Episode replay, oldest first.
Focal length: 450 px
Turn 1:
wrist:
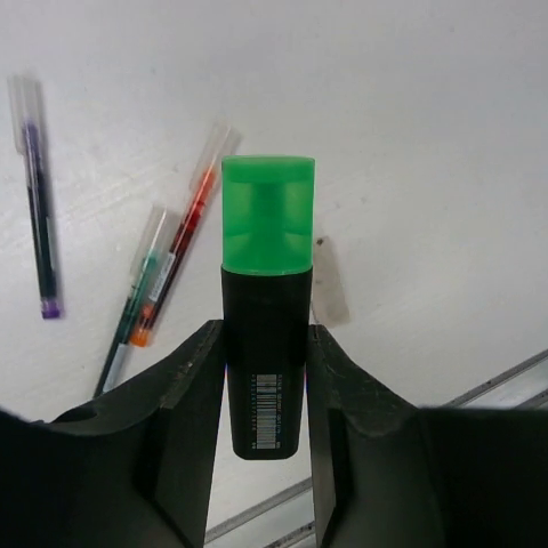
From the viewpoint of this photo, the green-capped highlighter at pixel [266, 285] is 126 millimeters away.
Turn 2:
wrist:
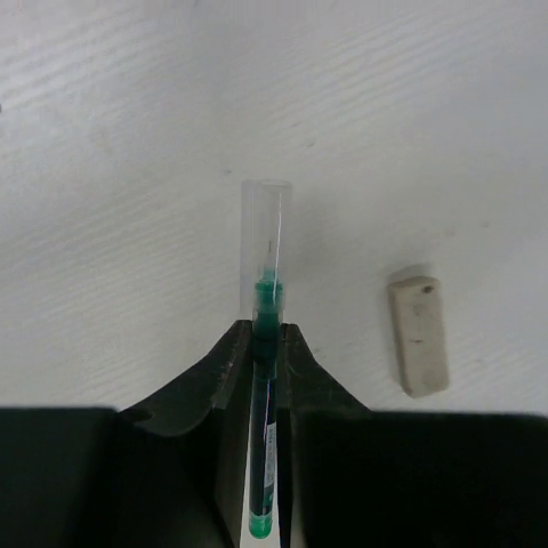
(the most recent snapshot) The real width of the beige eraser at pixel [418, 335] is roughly 21 millimeters.
